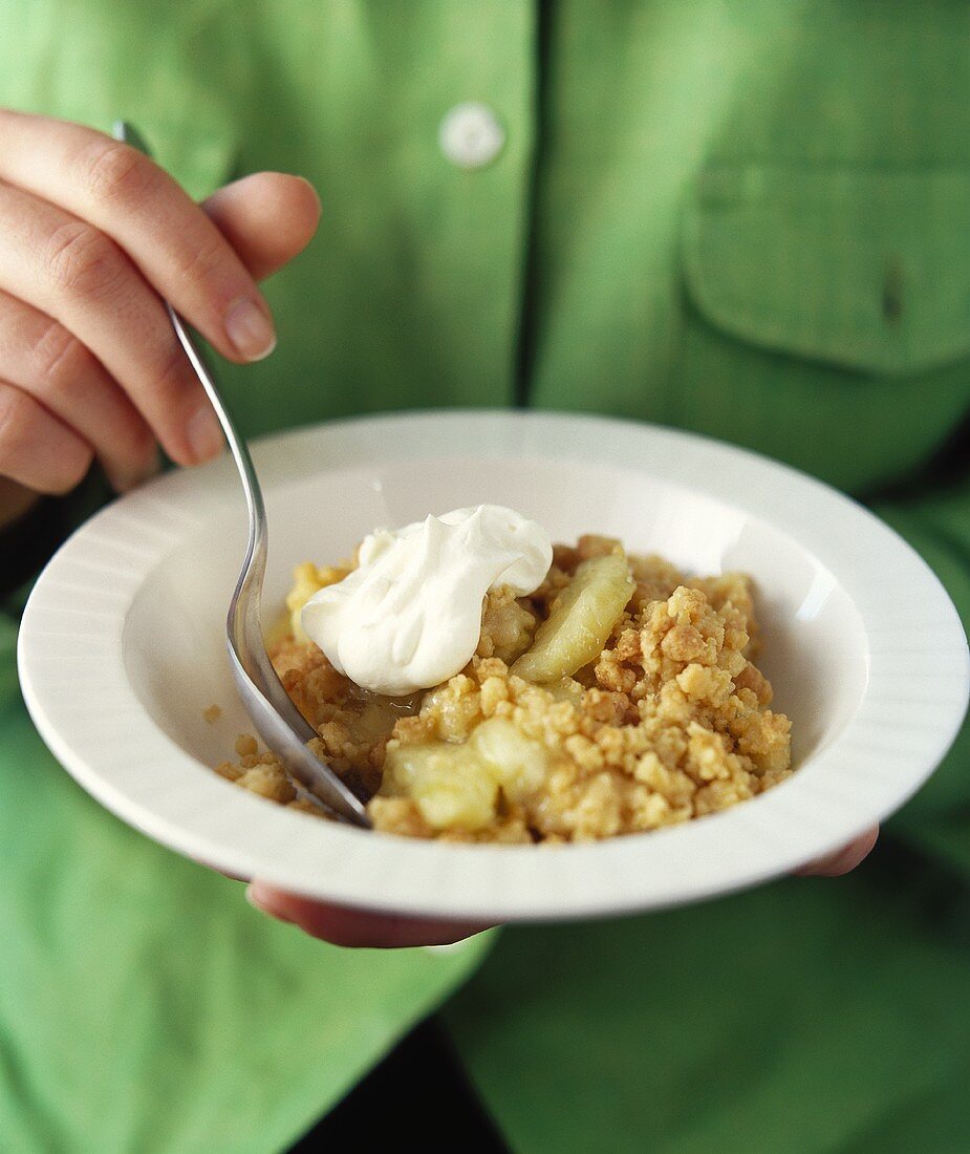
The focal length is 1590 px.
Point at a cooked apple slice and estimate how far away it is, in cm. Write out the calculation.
Pixel: (466, 774)
Edge pixels: (381, 791), (547, 760)
Apparent span = √((547 - 381)² + (791 - 760)²) = 169 px
True span ≈ 3.7 cm
Depth = focal length · true span / apparent span = 1590 · 3.7 / 169 = 34.8 cm
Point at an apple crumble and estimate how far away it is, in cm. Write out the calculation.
Pixel: (554, 711)
Edge pixels: (217, 771), (766, 683)
Apparent span = √((766 - 217)² + (771 - 683)²) = 556 px
True span ≈ 12.9 cm
Depth = focal length · true span / apparent span = 1590 · 12.9 / 556 = 36.9 cm
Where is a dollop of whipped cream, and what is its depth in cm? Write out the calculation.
Pixel: (425, 597)
Edge pixels: (327, 657), (535, 522)
Apparent span = √((535 - 327)² + (657 - 522)²) = 248 px
True span ≈ 5.9 cm
Depth = focal length · true span / apparent span = 1590 · 5.9 / 248 = 37.8 cm
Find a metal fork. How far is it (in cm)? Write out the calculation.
Pixel: (245, 611)
Edge pixels: (130, 126), (332, 812)
Apparent span = √((332 - 130)² + (812 - 126)²) = 715 px
True span ≈ 17.3 cm
Depth = focal length · true span / apparent span = 1590 · 17.3 / 715 = 38.5 cm
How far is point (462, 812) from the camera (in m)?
0.339
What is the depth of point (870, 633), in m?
0.384
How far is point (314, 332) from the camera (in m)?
0.520
